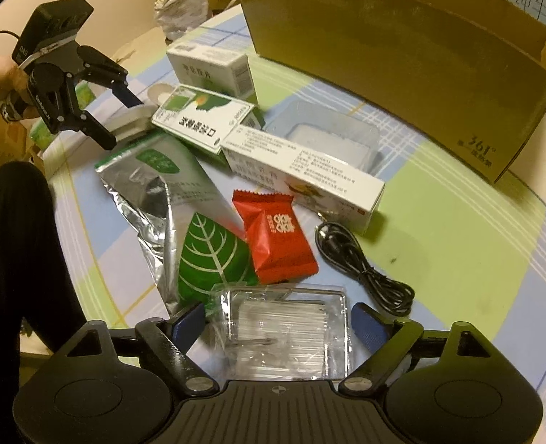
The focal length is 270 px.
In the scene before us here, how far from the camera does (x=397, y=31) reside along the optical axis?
15.7 cm

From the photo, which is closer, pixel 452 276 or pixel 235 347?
pixel 235 347

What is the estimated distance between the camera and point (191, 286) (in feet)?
0.512

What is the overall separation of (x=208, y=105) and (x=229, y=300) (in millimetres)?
188

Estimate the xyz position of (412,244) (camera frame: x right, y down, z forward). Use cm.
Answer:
(10.4, 1.6, 18.3)

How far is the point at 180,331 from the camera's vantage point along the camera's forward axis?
3.87 inches

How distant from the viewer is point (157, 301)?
0.198 m

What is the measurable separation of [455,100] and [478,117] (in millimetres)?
23

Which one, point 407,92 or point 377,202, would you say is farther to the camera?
point 407,92

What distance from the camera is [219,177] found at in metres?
0.243

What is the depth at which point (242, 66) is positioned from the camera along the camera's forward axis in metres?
0.219

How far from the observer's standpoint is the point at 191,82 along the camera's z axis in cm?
27.8

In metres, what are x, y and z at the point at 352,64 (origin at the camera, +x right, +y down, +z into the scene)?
(0.076, -0.156, 0.225)

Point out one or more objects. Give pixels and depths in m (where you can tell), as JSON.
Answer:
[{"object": "red sachet", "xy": [275, 237], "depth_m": 0.177}, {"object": "long white box", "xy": [304, 176], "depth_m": 0.179}, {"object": "leaf packet", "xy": [210, 259], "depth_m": 0.164}, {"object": "night light", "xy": [133, 118], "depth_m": 0.245}, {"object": "big cardboard box", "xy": [405, 64], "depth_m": 0.178}, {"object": "black cable", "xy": [366, 270]}]

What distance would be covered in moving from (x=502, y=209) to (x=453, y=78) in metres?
0.123

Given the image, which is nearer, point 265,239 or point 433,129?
point 265,239

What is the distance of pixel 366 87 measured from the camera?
0.238m

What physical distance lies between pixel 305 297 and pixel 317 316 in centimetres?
1.3
